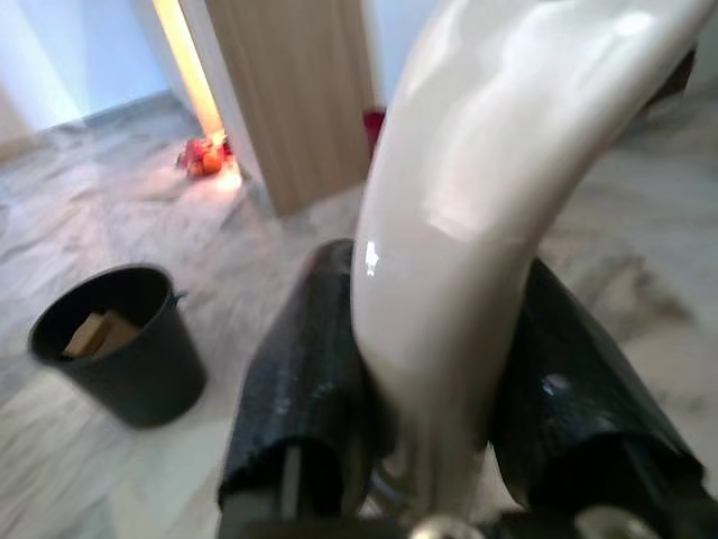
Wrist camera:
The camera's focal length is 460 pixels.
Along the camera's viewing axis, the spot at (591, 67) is 2.9 inches out.
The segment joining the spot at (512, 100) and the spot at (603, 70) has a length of 0.6 inches.
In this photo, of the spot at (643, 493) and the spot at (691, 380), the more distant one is the spot at (691, 380).
